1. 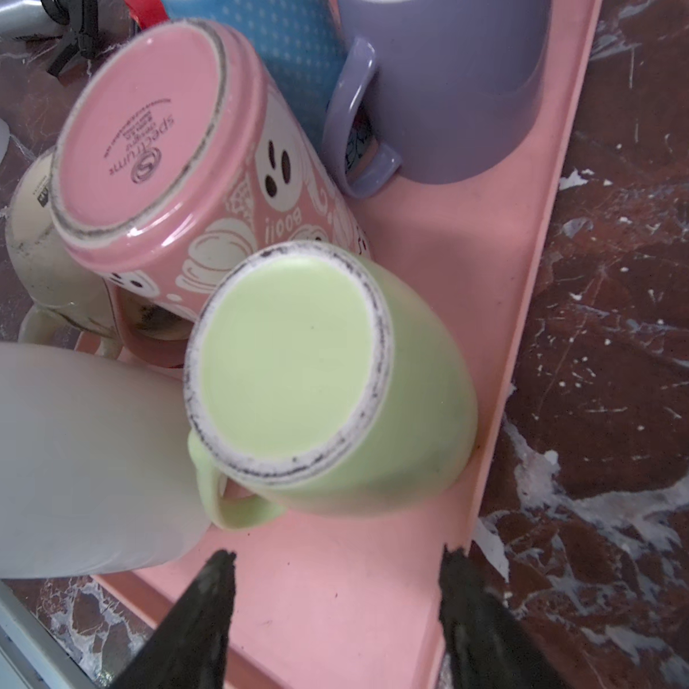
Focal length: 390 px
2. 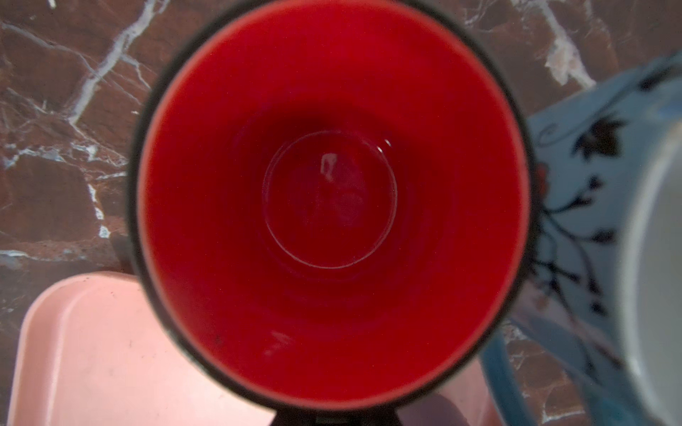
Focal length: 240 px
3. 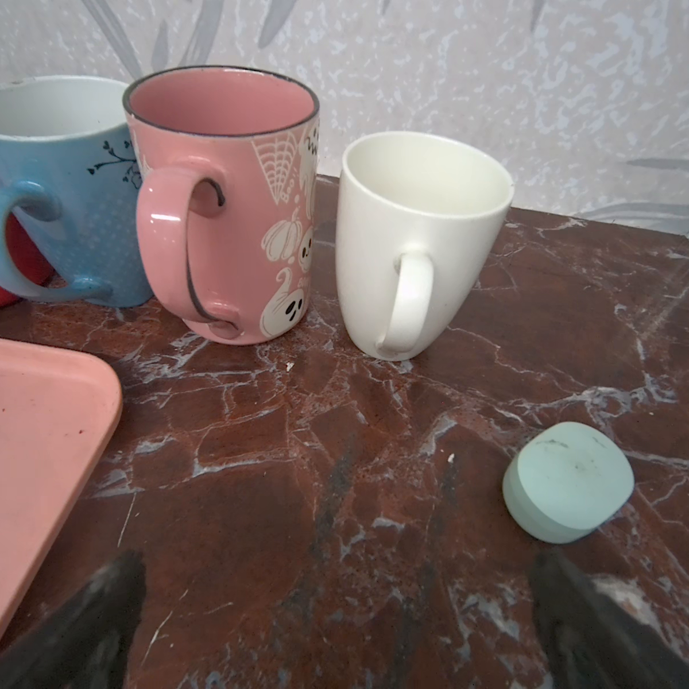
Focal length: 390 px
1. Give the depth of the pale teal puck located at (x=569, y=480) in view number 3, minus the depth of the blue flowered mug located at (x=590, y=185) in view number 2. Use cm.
12.5 cm
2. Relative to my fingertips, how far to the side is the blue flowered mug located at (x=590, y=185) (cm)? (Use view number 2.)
Right 5.0 cm
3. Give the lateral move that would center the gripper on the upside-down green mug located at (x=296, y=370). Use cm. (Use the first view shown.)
Left 0.7 cm
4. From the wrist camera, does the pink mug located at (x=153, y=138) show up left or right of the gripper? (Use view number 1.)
Left
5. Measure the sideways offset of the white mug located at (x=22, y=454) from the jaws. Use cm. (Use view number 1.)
Left 9.3 cm
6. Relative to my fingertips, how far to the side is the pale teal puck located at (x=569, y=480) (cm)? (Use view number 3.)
Right 10.6 cm
